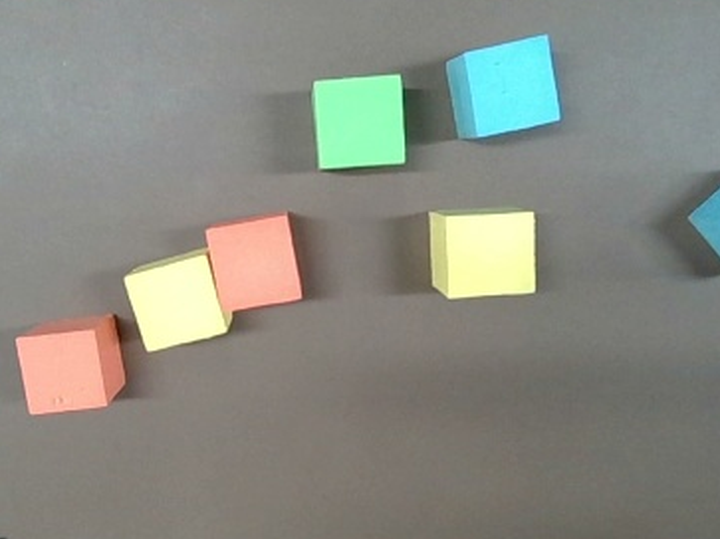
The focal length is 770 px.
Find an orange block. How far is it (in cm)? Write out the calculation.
Location: (70, 357)
Edges: (22, 372), (120, 358)
Span in the image = √((120 − 22)² + (372 − 358)²) = 99 px
Physical span ≈ 7.3 cm
Distance = focal length × physical span / span in the image = 770 × 7.3 / 99 = 56.8 cm
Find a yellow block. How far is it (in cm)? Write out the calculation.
Location: (480, 248)
Edges: (430, 255), (534, 251)
Span in the image = √((534 − 430)² + (255 − 251)²) = 104 px
Physical span ≈ 7.4 cm
Distance = focal length × physical span / span in the image = 770 × 7.4 / 104 = 54.8 cm
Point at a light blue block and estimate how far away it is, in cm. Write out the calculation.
Location: (502, 84)
Edges: (495, 46), (512, 131)
Span in the image = √((512 − 495)² + (131 − 46)²) = 87 px
Physical span ≈ 5.9 cm
Distance = focal length × physical span / span in the image = 770 × 5.9 / 87 = 52.2 cm
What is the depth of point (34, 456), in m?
0.643
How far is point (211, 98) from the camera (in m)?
0.591
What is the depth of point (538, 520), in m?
0.649
